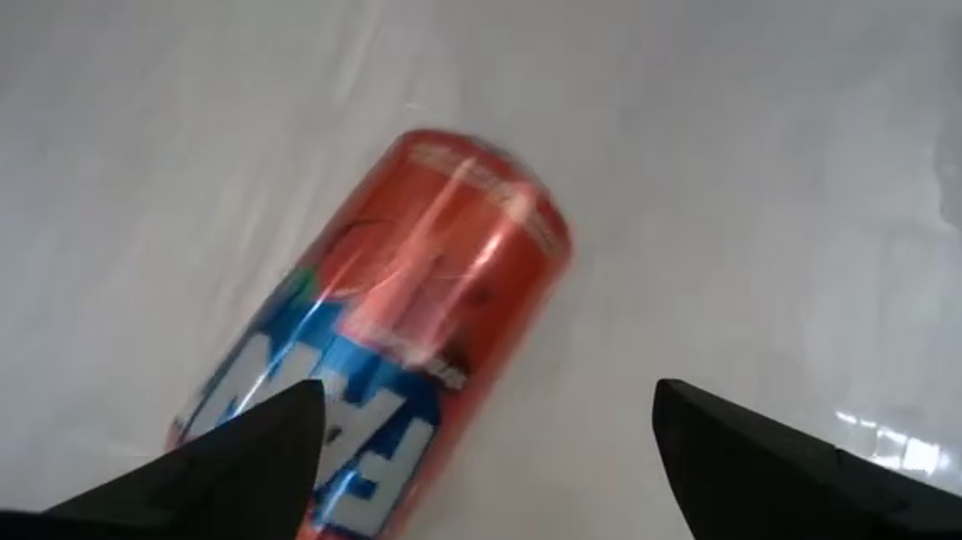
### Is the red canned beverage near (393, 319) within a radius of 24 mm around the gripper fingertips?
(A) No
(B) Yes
(A) No

